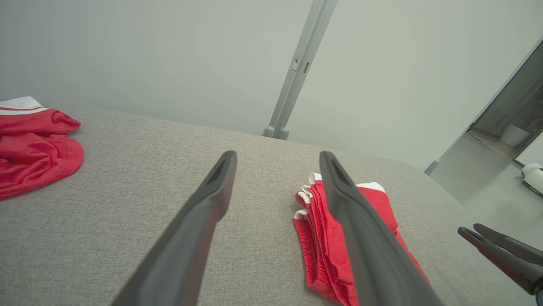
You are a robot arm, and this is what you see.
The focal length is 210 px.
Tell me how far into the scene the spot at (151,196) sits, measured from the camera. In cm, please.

Maybe 24 cm.

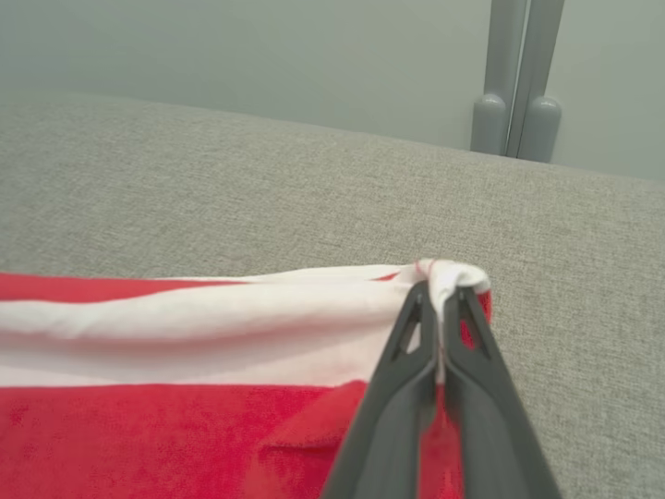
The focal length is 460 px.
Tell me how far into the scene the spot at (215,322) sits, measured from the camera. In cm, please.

Maybe 16 cm.

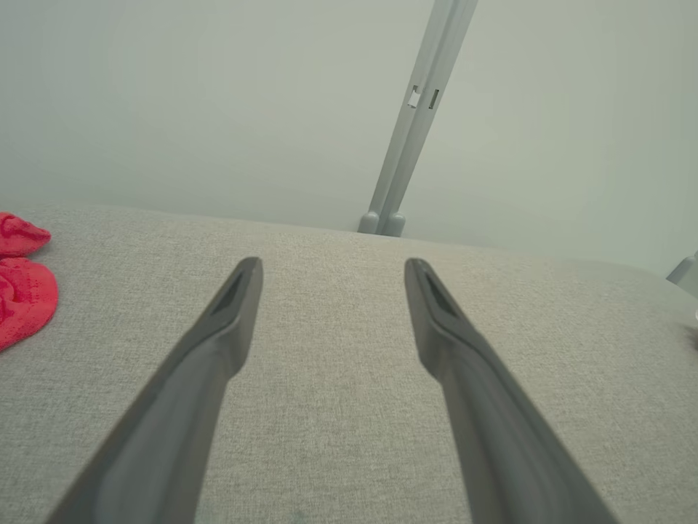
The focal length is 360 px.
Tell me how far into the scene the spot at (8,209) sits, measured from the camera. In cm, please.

Maybe 30 cm.

